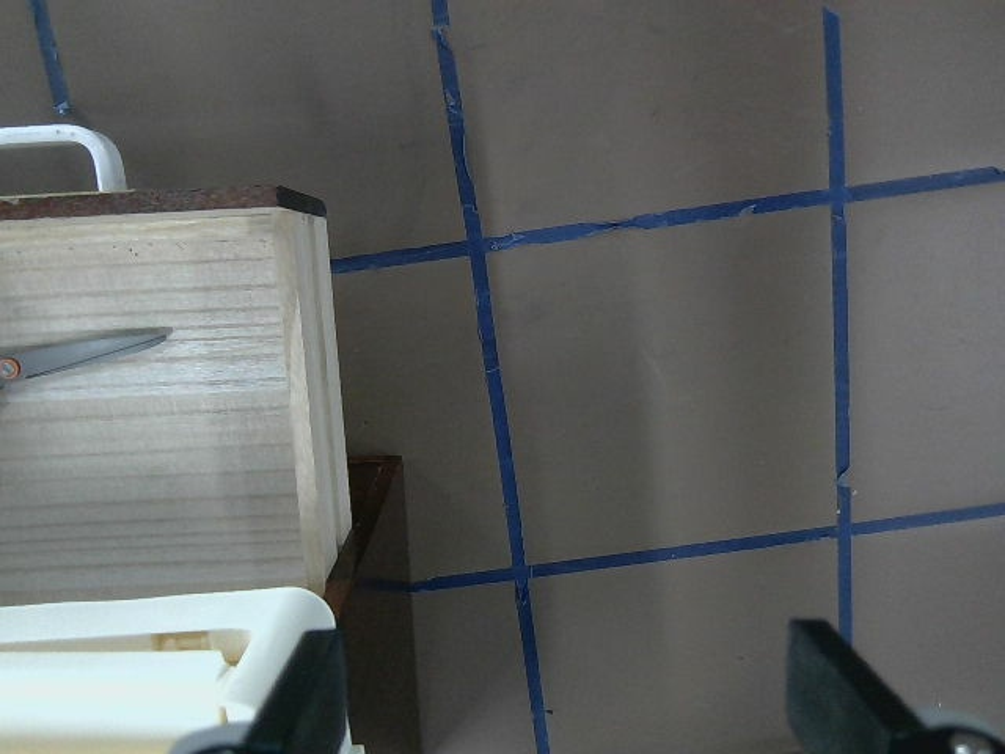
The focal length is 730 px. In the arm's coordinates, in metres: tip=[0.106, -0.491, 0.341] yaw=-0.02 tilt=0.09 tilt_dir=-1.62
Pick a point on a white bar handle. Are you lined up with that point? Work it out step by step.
White bar handle: at (110, 172)
Spot straight below the gripper: (526, 370)
Error right in the image ≈ -0.187 m
Error up in the image ≈ 0.120 m
Image right, in the arm's axes = (cos(yaw), sin(yaw)) = (cos(-0.02), sin(-0.02)) = (1.000, -0.020)
Image up, in the arm's axes = (-sin(yaw), cos(yaw)) = (0.020, 1.000)
Move = error right × image right + error up × image up = -0.187 × (1.000, -0.020) + 0.120 × (0.020, 1.000) = (-0.185, 0.124) m
Goal = tip + move = (0.106, -0.491) + (-0.185, 0.124) = (-0.079, -0.367) m
Distance to move = √((-0.185)² + 0.124²) = 0.223 m
Lined up (within 0.02 m)? 0.223 ≥ 0.02, so no
